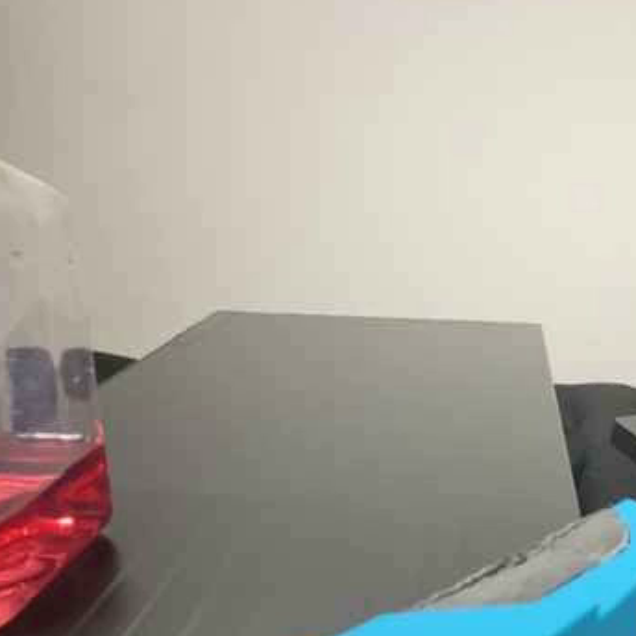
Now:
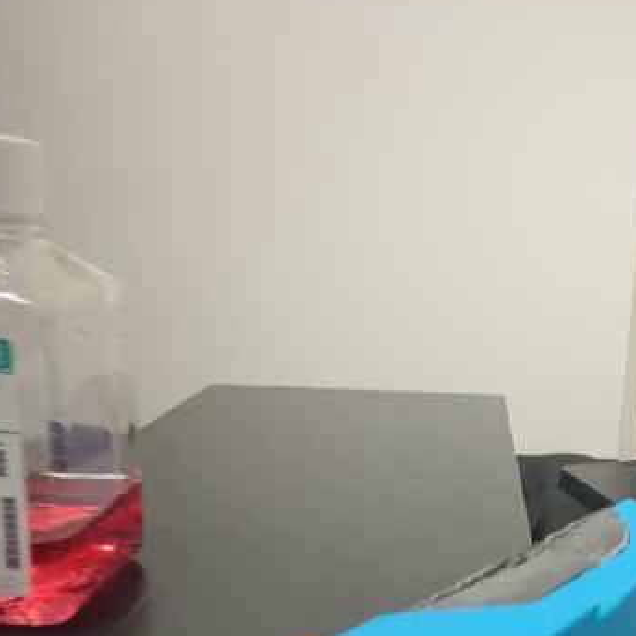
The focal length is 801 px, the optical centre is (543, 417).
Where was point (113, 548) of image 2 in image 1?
[73, 525]
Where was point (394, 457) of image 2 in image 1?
[421, 401]
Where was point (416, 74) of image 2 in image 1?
out of view
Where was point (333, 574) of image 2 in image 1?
[343, 553]
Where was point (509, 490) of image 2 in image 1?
[553, 444]
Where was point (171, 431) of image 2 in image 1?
[171, 368]
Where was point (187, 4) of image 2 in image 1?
out of view
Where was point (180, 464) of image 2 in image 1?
[177, 409]
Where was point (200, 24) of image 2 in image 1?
out of view
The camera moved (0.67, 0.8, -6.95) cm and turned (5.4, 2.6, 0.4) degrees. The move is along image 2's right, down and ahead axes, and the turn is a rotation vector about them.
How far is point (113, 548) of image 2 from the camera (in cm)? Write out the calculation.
Match in image 1: (73, 525)
Lens distortion: too large to triangulate
Estimated depth ≈ 31.1 cm
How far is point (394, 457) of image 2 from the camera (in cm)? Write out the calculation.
Match in image 1: (421, 401)
Lens distortion: small
Without the rotation = (421, 401) rotated by (-5.4, -2.6, -0.4) degrees = (383, 478)
Shift in y = 478 − 457 = 21 px
Pixels from centre = 478 − 417 = 61 px
Depth = (focal length × move down − pixels from centre × move ahead) ÷ shift = (801 × 0.8 − 61 × (-6.95)) ÷ 21 = (640.8 − (-423.95)) ÷ 21 = 1064.75 ÷ 21 = 50.7 cm
